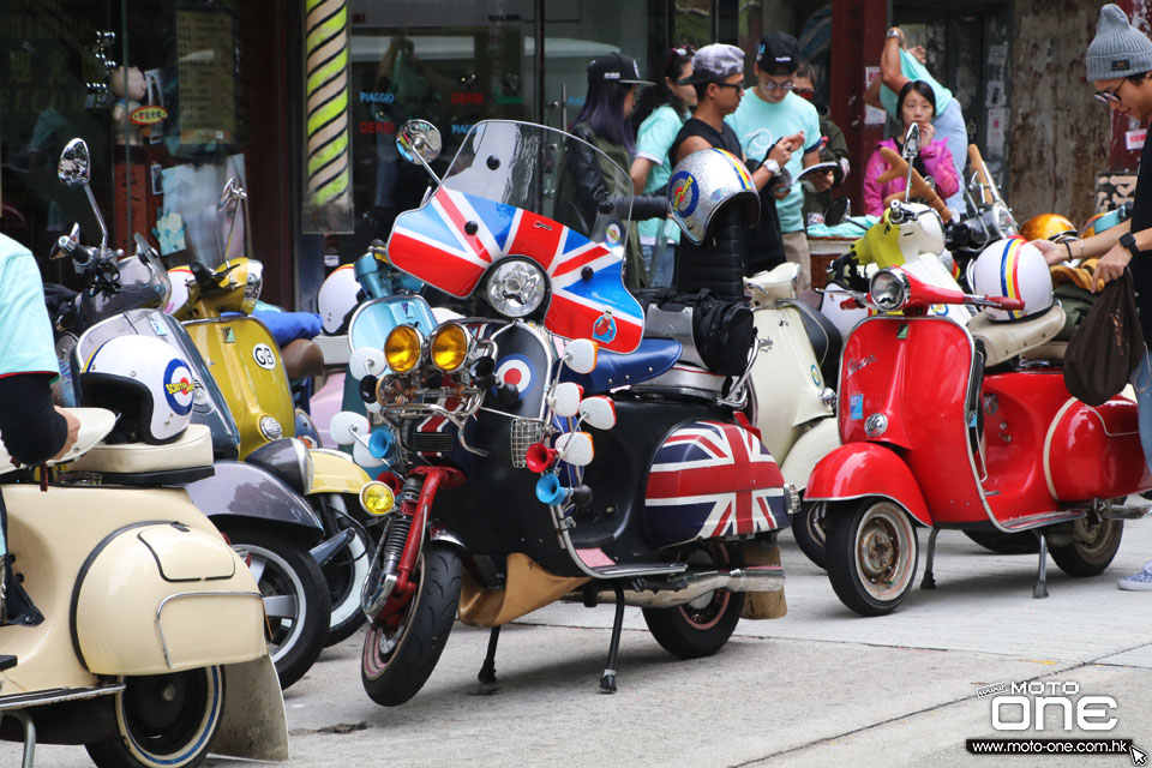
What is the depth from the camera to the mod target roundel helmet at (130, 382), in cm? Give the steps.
Opposite edges: (81, 389), (194, 389)
Actual span across the line of sight ≈ 27.7 cm
Span in the image = 194 - 81 = 113 px
Focal length ≈ 3380 px
Depth = focal length * actual span / span in the image = 3380 * 27.7 / 113 = 828.5 cm
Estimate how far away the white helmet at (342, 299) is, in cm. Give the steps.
Opposite edges: (353, 266), (323, 328)
Actual span across the line of sight ≈ 30.9 cm
Span in the image = sqrt((353 - 323)^2 + (328 - 266)^2) = 69 px
Depth = focal length * actual span / span in the image = 3380 * 30.9 / 69 = 1513.7 cm
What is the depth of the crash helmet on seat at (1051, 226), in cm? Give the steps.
Opposite edges: (1019, 232), (1076, 229)
Actual span across the line of sight ≈ 25.0 cm
Span in the image = sqrt((1076 - 1019)^2 + (232 - 229)^2) = 57 px
Depth = focal length * actual span / span in the image = 3380 * 25.0 / 57 = 1482.5 cm
